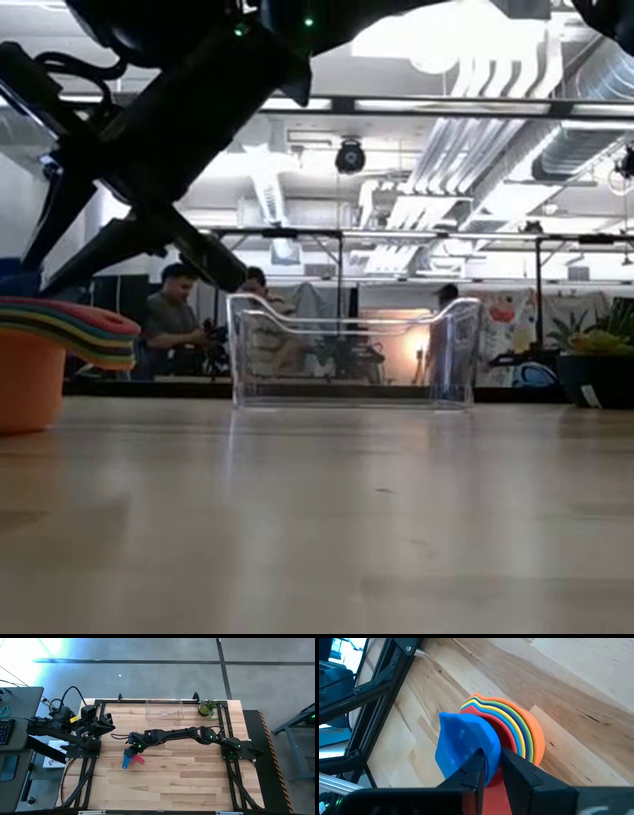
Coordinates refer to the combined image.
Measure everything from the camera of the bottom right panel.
<question>how far away is the blue cup at 464,744 from the camera in this shot
In meters, please. Roughly is fine. Tell me briefly.</question>
<answer>It's 0.13 m away.</answer>
<question>hmm, the blue cup at 464,744... left of my hand or right? Tell me briefly.</question>
<answer>Going by the photo, left.</answer>
